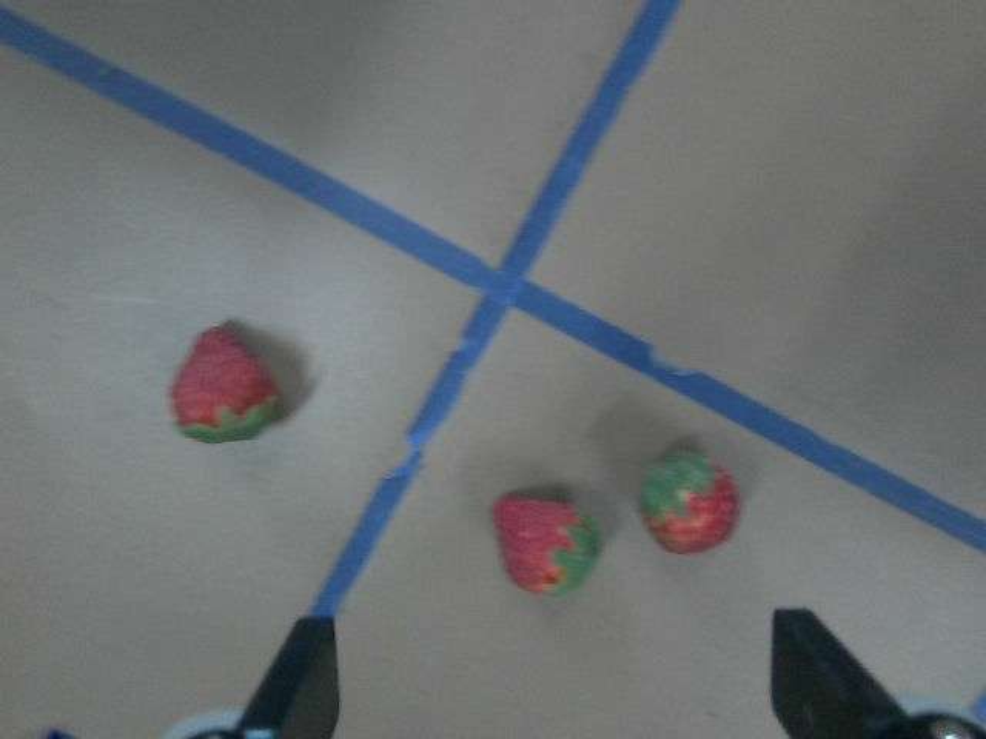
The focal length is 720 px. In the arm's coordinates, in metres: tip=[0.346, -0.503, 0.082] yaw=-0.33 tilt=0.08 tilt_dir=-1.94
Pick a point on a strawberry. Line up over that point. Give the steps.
Strawberry: pixel (224, 393)
Where the gripper would land: (535, 507)
Error right in the image ≈ -0.093 m
Error up in the image ≈ 0.043 m
Image right, in the arm's axes = (cos(yaw), sin(yaw)) = (cos(-0.33), sin(-0.33)) = (0.946, -0.324)
Image up, in the arm's axes = (-sin(yaw), cos(yaw)) = (0.324, 0.946)
Move = error right * image right + error up * image up = -0.093 * (0.946, -0.324) + 0.043 * (0.324, 0.946) = (-0.074, 0.071) m
Target = tip + move = (0.346, -0.503) + (-0.074, 0.071) = (0.272, -0.432) m
Length of the move = sqrt((-0.074)^2 + 0.071^2) = 0.103 m
Lined up already (within 0.02 m)? 0.103 >= 0.02, so no
